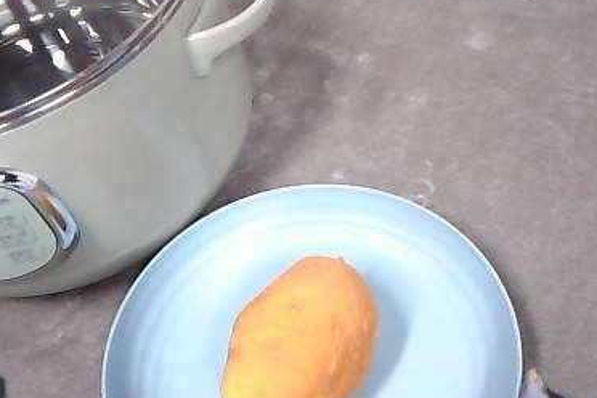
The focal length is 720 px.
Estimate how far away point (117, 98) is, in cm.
33.0
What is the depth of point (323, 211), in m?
0.405
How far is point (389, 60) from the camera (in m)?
0.487
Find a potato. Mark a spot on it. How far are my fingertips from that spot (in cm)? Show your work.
Where the fingertips would meet: at (265, 397), depth ≈ 13.4 cm
Potato: at (302, 349), depth ≈ 30.9 cm
Ahead = object depth - fingertip depth = 30.9 - 13.4 = 17.5 cm
Right of the fingertips ≈ 1.6 cm
Down from the fingertips ≈ 1.3 cm
Total distance = √(ahead² + right² + down²) = √(17.5² + 1.6² + 1.3²) = 17.6 cm
